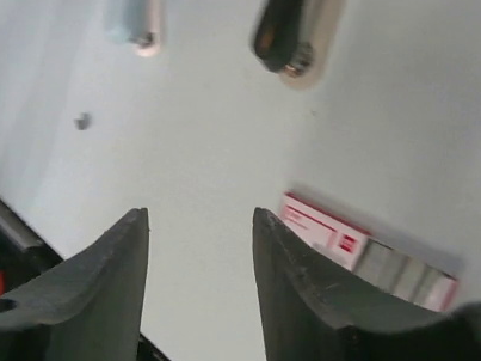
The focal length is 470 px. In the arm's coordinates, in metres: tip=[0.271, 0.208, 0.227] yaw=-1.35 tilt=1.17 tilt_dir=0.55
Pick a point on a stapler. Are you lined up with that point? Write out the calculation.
Stapler: at (291, 36)
Spot straight below the gripper: (387, 228)
Error right in the image ≈ -0.037 m
Error up in the image ≈ 0.126 m
Image right, in the arm's axes = (cos(yaw), sin(yaw)) = (cos(-1.35), sin(-1.35)) = (0.219, -0.976)
Image up, in the arm's axes = (-sin(yaw), cos(yaw)) = (0.976, 0.219)
Move = error right * image right + error up * image up = -0.037 * (0.219, -0.976) + 0.126 * (0.976, 0.219) = (0.115, 0.064) m
New position = tip + move = (0.271, 0.208) + (0.115, 0.064) = (0.386, 0.272) m
Distance to move = sqrt(0.115^2 + 0.064^2) = 0.132 m
Lined up (within 0.02 m)? 0.132 >= 0.02, so no
